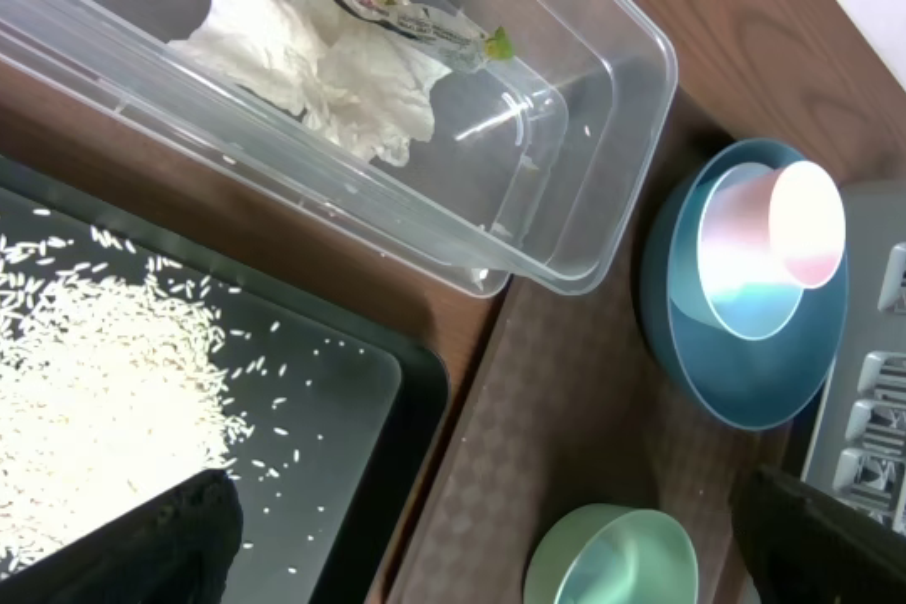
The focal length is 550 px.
<question>For this image, determine the depth of the mint-green bowl seen at (614, 554). I need it in metres. Round it. Digits only.</question>
<answer>0.37</answer>
<question>What would the pink cup seen at (774, 237) measure tip to tip in metres? Round it. Digits only.</question>
<answer>0.09</answer>
<question>Which of the pink cup seen at (774, 237) or the small pale-blue bowl seen at (752, 378) is the shorter distance from the camera?</question>
<answer>pink cup</answer>
<question>What width must the gripper clear to close on the pink cup seen at (774, 237) in metres? Round it. Digits only.</question>
<answer>0.06</answer>
